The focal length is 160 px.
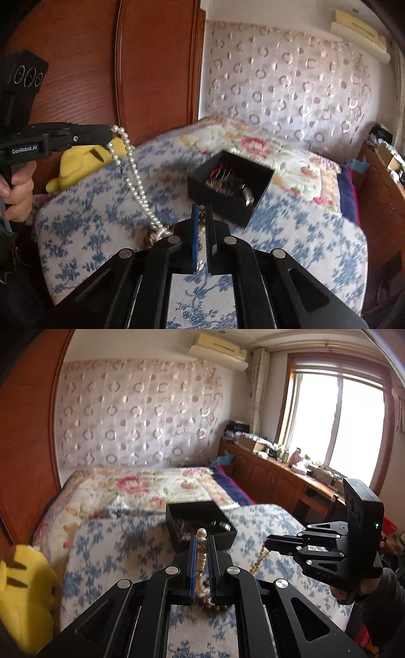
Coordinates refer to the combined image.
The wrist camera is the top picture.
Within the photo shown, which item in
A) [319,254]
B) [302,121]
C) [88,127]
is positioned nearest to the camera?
[88,127]

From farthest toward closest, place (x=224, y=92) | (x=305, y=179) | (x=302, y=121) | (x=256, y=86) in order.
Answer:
(x=224, y=92) > (x=256, y=86) > (x=302, y=121) > (x=305, y=179)

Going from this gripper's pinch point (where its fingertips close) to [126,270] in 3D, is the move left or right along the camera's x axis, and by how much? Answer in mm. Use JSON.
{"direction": "left", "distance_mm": 36}

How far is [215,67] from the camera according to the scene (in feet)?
6.228

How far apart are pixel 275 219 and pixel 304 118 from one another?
191.5cm

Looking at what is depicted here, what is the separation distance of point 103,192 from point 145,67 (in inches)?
35.74

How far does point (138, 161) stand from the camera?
0.400 metres

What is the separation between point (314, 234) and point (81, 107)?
1067 mm

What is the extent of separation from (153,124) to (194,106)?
532 millimetres

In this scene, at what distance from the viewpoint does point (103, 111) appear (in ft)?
2.432

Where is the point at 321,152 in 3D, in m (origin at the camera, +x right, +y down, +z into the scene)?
(1.585, -0.240, 1.614)

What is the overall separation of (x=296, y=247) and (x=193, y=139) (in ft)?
3.147

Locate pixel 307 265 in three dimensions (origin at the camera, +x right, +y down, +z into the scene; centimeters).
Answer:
(17.6, 15.9, 17.9)

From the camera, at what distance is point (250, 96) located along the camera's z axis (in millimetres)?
1871

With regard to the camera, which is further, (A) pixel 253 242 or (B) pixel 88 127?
(A) pixel 253 242

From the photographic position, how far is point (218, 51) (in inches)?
68.13

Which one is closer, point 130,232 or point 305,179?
point 130,232

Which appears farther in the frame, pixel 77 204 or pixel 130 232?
pixel 77 204

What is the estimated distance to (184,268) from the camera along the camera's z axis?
0.221ft

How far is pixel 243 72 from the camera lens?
173.7 cm

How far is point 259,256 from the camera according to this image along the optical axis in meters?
0.070

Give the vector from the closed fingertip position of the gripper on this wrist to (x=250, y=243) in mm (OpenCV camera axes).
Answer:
(78, 83, 97)

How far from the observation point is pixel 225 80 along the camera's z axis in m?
1.941

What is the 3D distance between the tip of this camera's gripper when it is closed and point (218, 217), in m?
0.152

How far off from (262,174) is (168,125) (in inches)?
42.98

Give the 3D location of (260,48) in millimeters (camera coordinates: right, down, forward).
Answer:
(748, -1564, 1433)

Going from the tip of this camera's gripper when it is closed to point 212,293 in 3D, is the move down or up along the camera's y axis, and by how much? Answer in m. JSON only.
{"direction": "down", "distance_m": 0.128}
